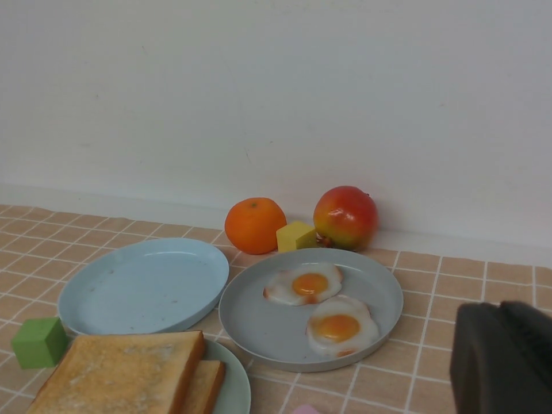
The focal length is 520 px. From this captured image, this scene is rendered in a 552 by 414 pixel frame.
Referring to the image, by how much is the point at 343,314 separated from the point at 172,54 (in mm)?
396

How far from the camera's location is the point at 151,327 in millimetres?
543

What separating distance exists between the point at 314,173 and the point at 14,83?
489mm

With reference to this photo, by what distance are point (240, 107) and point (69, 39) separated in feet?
0.860

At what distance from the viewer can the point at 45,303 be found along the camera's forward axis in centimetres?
60.5

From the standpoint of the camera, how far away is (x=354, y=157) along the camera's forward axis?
0.645 m

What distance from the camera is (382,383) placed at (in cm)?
44.6

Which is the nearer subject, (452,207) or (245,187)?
(452,207)

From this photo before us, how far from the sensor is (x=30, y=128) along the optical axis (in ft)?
2.766

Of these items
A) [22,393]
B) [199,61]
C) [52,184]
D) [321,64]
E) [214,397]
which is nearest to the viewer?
[214,397]

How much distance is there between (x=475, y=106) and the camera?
0.561m

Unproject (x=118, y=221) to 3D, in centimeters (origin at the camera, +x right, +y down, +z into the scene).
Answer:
(-23.1, 2.2, 77.3)

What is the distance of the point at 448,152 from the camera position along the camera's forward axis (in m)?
0.596

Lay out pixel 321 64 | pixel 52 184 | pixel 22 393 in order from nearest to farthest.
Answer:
1. pixel 22 393
2. pixel 321 64
3. pixel 52 184

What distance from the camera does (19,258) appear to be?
2.315ft

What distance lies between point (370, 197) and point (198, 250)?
0.222 metres

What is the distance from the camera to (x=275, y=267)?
0.602 metres

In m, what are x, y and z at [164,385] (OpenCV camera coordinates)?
(-0.087, 0.140, 0.408)

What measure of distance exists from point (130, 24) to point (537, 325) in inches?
26.77

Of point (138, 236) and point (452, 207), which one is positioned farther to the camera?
point (138, 236)

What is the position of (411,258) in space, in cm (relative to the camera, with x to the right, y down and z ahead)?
(16.0, 6.1, 61.1)

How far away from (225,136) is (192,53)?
11.2 centimetres

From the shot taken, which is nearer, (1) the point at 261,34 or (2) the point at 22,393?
(2) the point at 22,393
